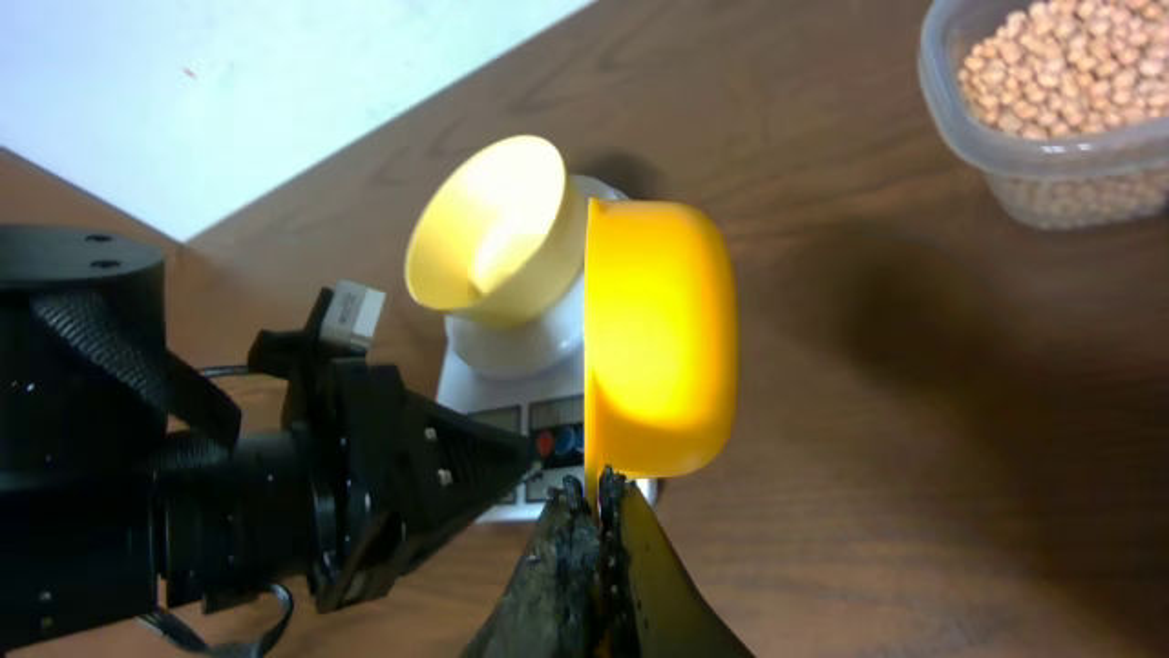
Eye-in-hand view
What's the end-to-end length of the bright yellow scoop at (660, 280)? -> 2.2 inches.
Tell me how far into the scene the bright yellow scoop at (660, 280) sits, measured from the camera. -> 4.4 inches.
